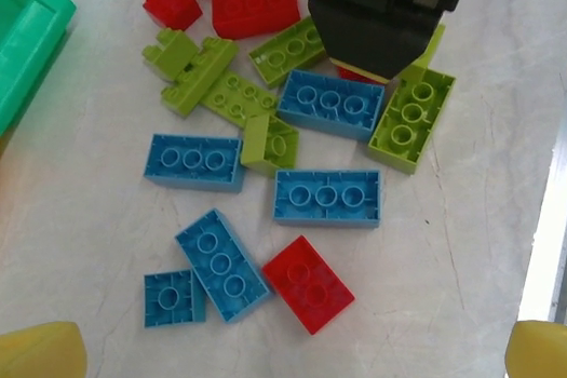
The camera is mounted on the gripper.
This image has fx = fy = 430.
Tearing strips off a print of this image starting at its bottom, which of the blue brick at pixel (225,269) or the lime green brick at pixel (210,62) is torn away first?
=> the blue brick
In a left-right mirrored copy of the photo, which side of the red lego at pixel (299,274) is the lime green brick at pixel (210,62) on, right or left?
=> right
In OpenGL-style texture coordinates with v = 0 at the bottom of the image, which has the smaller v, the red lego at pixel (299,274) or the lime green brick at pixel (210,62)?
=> the red lego
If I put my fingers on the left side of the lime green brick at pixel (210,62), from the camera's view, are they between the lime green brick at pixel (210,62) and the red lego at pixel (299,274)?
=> no
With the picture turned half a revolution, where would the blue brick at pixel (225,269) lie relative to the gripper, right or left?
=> right
